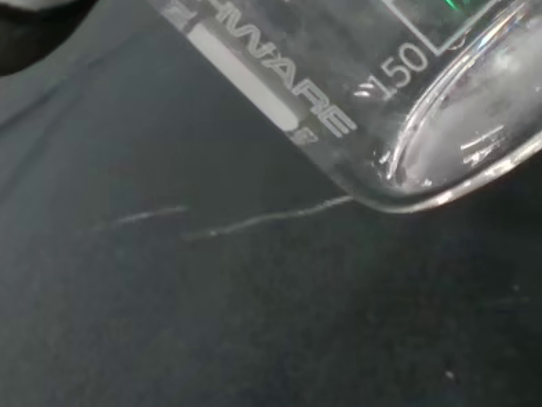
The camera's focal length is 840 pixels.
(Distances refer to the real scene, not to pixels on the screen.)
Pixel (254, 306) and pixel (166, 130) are 14.4cm apart.
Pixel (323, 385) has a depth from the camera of 14.6cm.
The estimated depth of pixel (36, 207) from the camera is 35.0cm.
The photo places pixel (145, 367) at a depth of 19.1cm.
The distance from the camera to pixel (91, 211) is 29.8cm.
